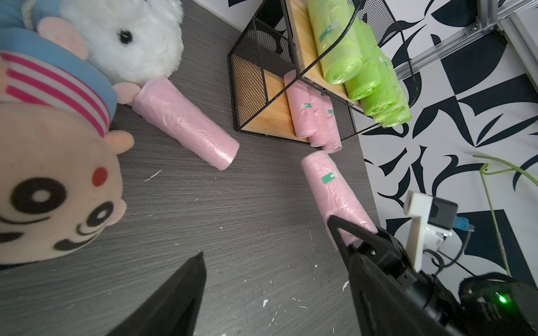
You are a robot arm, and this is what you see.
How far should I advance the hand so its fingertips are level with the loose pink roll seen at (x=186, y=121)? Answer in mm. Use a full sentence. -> To be level with the loose pink roll seen at (x=186, y=121), the gripper must still advance 177 mm.
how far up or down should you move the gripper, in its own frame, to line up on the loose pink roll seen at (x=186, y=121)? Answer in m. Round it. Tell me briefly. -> Move the gripper 0.02 m up.
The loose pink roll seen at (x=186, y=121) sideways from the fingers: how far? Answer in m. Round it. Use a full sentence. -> To be in line with the loose pink roll seen at (x=186, y=121), the fingertips should slide 0.11 m left.
